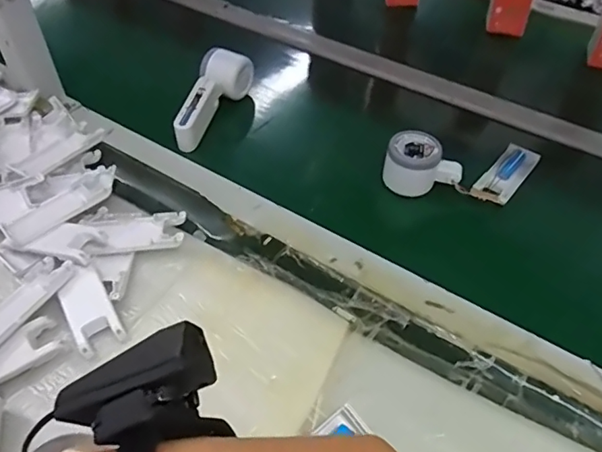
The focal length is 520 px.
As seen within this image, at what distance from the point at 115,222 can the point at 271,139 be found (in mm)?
914

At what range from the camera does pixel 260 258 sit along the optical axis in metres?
0.52

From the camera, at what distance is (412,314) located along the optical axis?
47.6cm

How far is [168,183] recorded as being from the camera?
0.57 m

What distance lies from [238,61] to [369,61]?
0.25 meters

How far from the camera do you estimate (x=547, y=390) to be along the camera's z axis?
428 mm

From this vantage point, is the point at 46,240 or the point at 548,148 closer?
the point at 46,240

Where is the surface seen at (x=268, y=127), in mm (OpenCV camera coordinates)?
(-87, -263, 1393)

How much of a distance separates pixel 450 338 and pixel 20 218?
0.42 metres

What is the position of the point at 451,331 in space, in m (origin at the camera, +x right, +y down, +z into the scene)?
(0.136, 0.095, 0.470)

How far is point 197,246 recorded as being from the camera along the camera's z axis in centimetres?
51.9

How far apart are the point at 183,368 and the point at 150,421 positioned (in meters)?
0.03

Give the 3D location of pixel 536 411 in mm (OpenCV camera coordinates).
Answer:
(189, 149, 417)

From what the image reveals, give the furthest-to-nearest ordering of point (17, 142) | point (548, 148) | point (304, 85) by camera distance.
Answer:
point (304, 85)
point (548, 148)
point (17, 142)

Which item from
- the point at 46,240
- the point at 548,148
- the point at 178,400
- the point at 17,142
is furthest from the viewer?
the point at 548,148

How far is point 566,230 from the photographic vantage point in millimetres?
830

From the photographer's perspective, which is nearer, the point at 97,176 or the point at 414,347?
the point at 414,347

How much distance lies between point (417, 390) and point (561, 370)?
5.13 inches

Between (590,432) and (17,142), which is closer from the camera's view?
(590,432)

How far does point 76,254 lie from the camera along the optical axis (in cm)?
47.8

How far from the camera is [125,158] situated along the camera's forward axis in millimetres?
595

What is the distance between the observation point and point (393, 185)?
1.957ft

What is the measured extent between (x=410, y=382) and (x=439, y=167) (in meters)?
0.25
